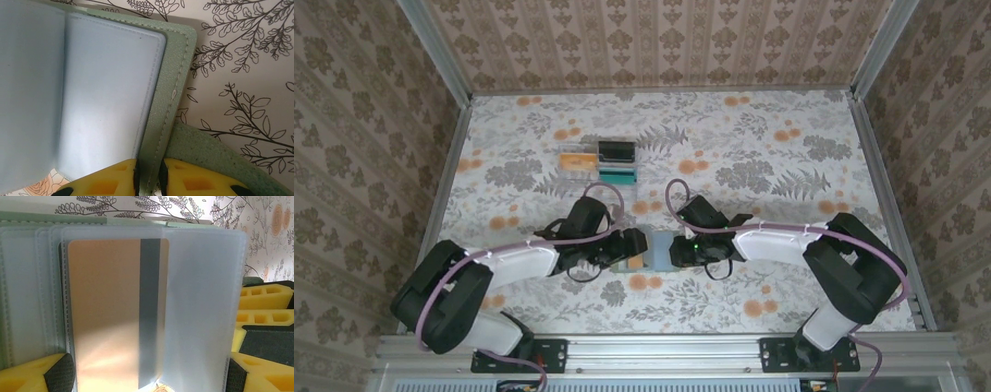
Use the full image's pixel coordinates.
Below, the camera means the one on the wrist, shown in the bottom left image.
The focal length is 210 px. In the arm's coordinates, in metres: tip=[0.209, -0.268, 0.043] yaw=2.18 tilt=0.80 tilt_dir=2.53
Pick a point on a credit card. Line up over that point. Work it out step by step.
Credit card: pixel (107, 334)
Spot straight below the gripper: (116, 346)
Error right in the image ~ -0.004 m
Error up in the image ~ 0.008 m
Image right, in the arm's axes = (cos(yaw), sin(yaw)) = (cos(2.18), sin(2.18)) = (-0.572, 0.820)
Image up, in the arm's axes = (-sin(yaw), cos(yaw)) = (-0.820, -0.572)
Move = error right * image right + error up * image up = -0.004 * (-0.572, 0.820) + 0.008 * (-0.820, -0.572) = (-0.004, -0.008) m
New position = tip + move = (0.209, -0.268) + (-0.004, -0.008) = (0.205, -0.276) m
Distance to move = sqrt((-0.004)**2 + (-0.008)**2) = 0.009 m
Lined up already (within 0.02 m)? 0.009 < 0.02, so yes
